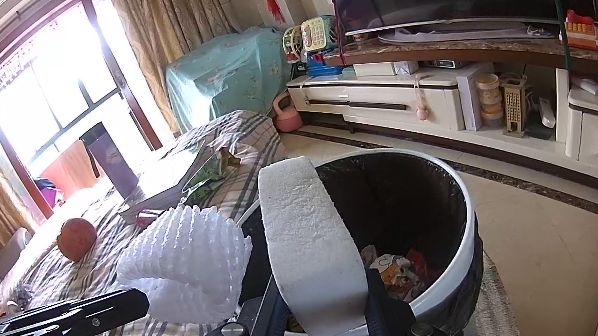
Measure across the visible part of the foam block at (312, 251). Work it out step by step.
Real span ≈ 3.0 cm
Endpoints: (271, 268), (351, 236)
Span in pixels = √((351 - 271)² + (268 - 236)²) = 86 px
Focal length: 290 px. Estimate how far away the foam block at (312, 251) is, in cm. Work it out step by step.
Distance = focal length · real span / span in pixels = 290 · 3.0 / 86 = 10.1 cm
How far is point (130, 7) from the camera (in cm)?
165.2
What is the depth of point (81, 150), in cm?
280.1
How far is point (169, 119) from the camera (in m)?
2.252
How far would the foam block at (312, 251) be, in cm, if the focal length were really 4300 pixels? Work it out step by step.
Distance = focal length · real span / span in pixels = 4300 · 3.0 / 86 = 150.0 cm
